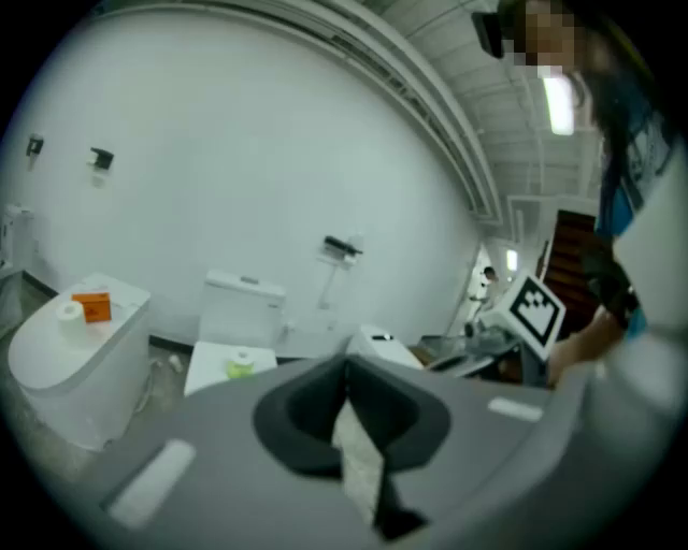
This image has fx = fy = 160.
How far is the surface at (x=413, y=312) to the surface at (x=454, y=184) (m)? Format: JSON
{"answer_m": 1.84}
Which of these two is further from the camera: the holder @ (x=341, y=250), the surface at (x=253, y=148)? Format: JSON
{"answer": "holder @ (x=341, y=250)"}
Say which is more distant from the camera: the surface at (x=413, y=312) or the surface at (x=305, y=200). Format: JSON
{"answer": "surface at (x=413, y=312)"}
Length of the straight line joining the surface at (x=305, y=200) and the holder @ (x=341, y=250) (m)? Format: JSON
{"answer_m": 0.44}
